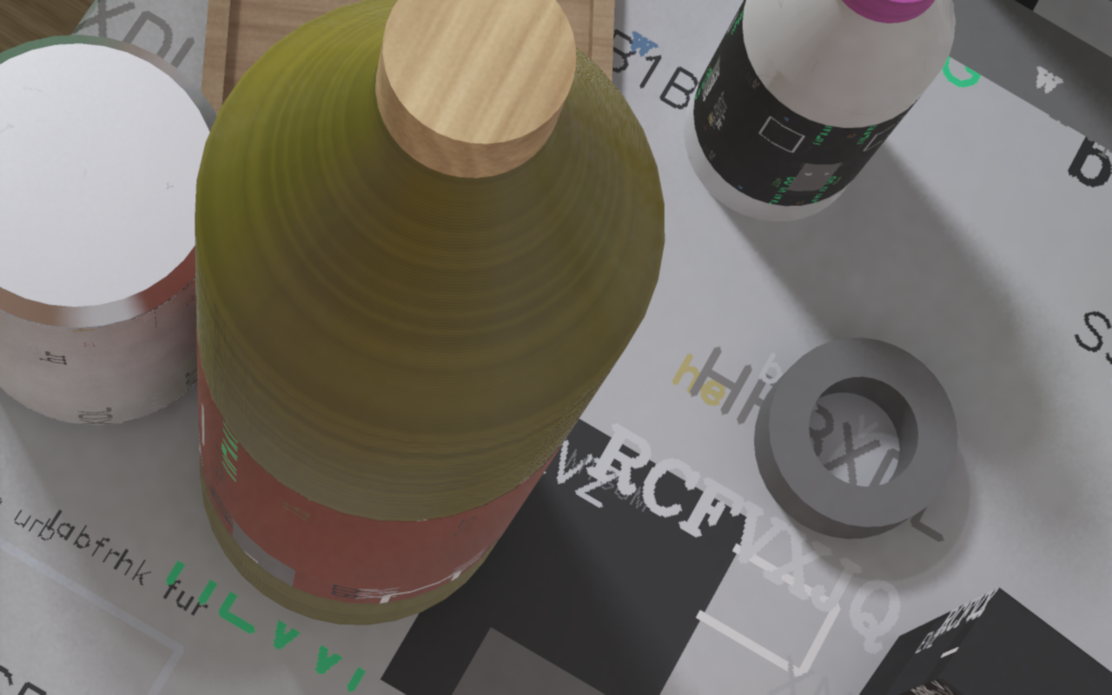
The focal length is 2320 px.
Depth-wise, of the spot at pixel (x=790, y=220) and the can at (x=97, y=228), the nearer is the can at (x=97, y=228).
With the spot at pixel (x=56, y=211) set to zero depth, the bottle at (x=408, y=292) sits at -155 mm.
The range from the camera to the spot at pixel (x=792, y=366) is 660 mm.
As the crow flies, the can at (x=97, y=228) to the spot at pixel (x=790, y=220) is 229 mm.
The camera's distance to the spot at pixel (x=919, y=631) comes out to 638 mm.
